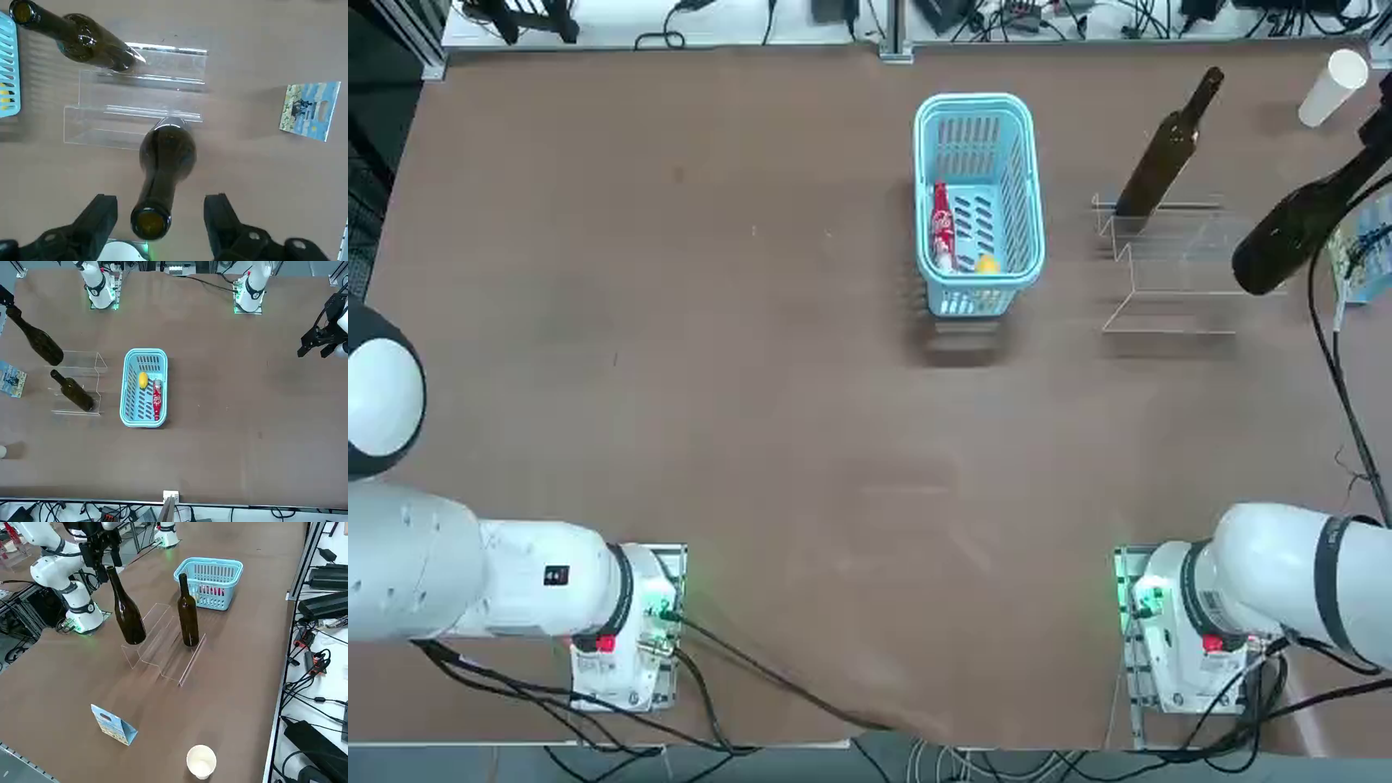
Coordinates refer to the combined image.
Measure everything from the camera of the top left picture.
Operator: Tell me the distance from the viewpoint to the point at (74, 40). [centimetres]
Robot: Roughly 29.1 centimeters.
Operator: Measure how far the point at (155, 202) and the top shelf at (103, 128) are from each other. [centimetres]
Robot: About 47.8 centimeters apart.
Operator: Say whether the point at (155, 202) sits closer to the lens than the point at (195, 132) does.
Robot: Yes
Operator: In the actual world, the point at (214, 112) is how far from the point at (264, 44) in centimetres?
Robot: ~21.4 centimeters
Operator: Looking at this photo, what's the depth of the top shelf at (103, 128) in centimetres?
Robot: Approximately 58.5 centimeters.
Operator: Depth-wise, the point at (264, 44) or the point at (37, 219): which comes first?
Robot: The point at (264, 44) is nearer.
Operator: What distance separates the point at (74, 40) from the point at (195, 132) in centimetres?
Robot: Roughly 37.2 centimeters.
